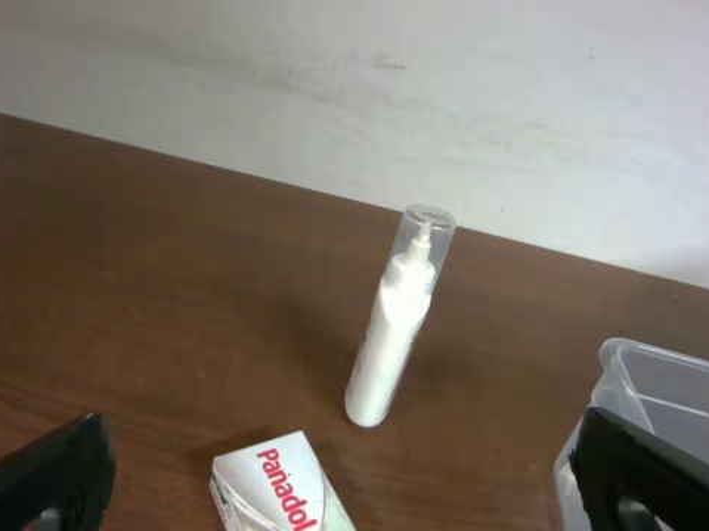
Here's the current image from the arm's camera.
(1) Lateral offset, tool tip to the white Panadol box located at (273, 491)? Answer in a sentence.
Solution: Taken left-right from the claw, the white Panadol box is located 3.5 centimeters to the left.
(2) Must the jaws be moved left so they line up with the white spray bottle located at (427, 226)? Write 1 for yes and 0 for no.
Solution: 0
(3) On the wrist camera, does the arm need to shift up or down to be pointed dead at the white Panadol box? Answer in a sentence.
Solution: From the wrist cam's viewpoint, getting the tool on the white Panadol box means going down.
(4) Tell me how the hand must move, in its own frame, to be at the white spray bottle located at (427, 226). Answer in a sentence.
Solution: Using the gripper's own axes, the move from the fingertips to the white spray bottle located at (427, 226) is 4.2 centimeters to the right, 2.1 centimeters down and 16.9 centimeters forward.
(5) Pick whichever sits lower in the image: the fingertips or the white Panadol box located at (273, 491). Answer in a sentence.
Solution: In the image, the white Panadol box located at (273, 491) appears lower than the fingertips.
